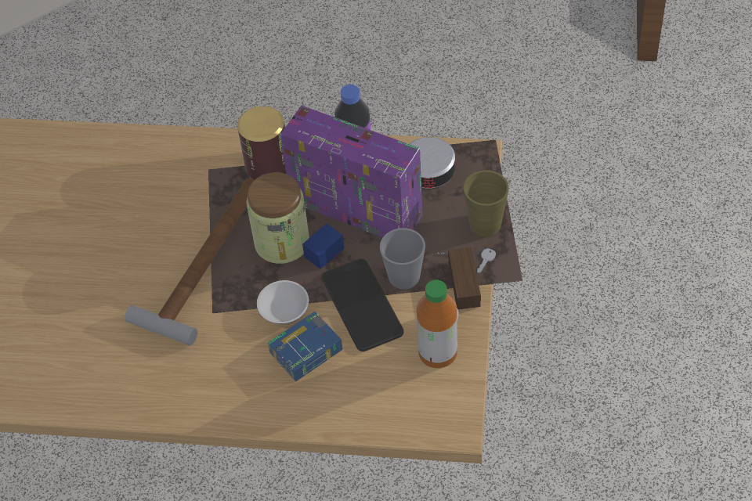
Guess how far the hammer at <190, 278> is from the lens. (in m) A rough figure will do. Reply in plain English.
The z-distance from the camera to the hammer at <190, 278> is 2.2 m.
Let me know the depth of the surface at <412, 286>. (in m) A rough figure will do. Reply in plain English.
The z-distance from the camera to the surface at <412, 286> is 2.2 m.
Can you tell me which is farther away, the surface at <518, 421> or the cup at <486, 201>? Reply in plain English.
When the surface at <518, 421> and the cup at <486, 201> are compared by camera distance, the farther is the surface at <518, 421>.
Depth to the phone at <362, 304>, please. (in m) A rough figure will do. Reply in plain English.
From where the picture was taken, the phone at <362, 304> is about 2.1 m away.
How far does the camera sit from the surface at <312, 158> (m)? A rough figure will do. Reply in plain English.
The camera depth at the surface at <312, 158> is 2.2 m.
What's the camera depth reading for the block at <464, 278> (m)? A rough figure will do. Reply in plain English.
The depth of the block at <464, 278> is 2.1 m.
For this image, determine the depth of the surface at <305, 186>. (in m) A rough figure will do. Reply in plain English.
The surface at <305, 186> is at a depth of 2.2 m.
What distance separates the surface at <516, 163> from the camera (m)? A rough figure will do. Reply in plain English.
The depth of the surface at <516, 163> is 3.4 m.
